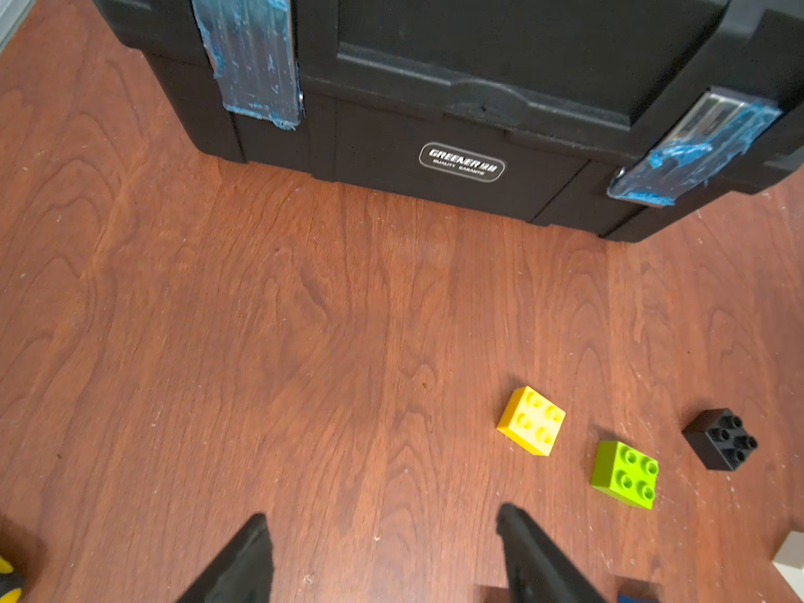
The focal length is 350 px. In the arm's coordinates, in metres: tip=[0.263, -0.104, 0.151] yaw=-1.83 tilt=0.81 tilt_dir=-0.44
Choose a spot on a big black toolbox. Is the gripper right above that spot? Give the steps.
Big black toolbox: at (539, 92)
Going straight down, the gripper lands at: (354, 472)
Gap right in the picture ≈ 0.085 m
Gap up in the picture ≈ 0.184 m
Picture right, in the arm's axes = (cos(yaw), sin(yaw)) = (cos(-1.83), sin(-1.83)) = (-0.256, -0.967)
Picture up, in the arm's axes = (-sin(yaw), cos(yaw)) = (0.967, -0.256)
Move = gap right · picture right + gap up · picture up = 0.085 · (-0.256, -0.967) + 0.184 · (0.967, -0.256) = (0.156, -0.129) m
Goal = tip + move = (0.263, -0.104) + (0.156, -0.129) = (0.419, -0.233) m
Distance to move = √(0.156² + (-0.129)²) = 0.202 m
Lined up (within 0.02 m)? 0.202 ≥ 0.02, so no
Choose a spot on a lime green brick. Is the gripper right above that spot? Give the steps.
Lime green brick: at (626, 473)
Going straight down, the gripper lands at: (354, 472)
Gap right in the picture ≈ 0.180 m
Gap up in the picture ≈ -0.002 m
Picture right, in the arm's axes = (cos(yaw), sin(yaw)) = (cos(-1.83), sin(-1.83)) = (-0.256, -0.967)
Picture up, in the arm's axes = (-sin(yaw), cos(yaw)) = (0.967, -0.256)
Move = gap right · picture right + gap up · picture up = 0.180 · (-0.256, -0.967) + (-0.002) · (0.967, -0.256) = (-0.048, -0.174) m
Goal = tip + move = (0.263, -0.104) + (-0.048, -0.174) = (0.215, -0.278) m
Distance to move = √((-0.048)² + (-0.174)²) = 0.180 m
Lined up (within 0.02 m)? 0.180 ≥ 0.02, so no
